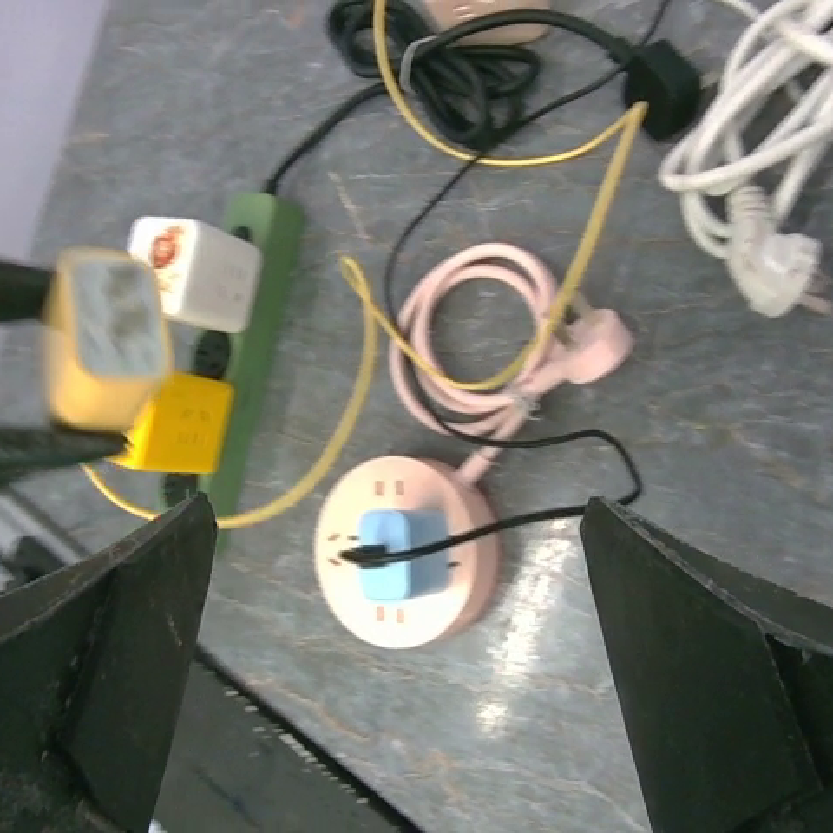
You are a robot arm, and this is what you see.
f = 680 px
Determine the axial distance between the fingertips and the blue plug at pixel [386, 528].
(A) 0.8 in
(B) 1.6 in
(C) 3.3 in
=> (C) 3.3 in
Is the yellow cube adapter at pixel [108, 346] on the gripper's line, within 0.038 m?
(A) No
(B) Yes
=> (A) No
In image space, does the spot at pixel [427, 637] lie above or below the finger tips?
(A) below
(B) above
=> (A) below
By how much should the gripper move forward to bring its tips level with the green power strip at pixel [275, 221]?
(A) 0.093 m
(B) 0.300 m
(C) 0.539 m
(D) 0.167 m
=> (B) 0.300 m
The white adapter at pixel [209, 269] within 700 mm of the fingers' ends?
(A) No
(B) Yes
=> (B) Yes
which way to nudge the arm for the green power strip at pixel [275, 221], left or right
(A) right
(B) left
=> (B) left
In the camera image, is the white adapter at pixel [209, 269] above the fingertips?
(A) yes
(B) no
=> (A) yes
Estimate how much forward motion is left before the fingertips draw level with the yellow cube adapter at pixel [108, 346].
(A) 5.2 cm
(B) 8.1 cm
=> (A) 5.2 cm
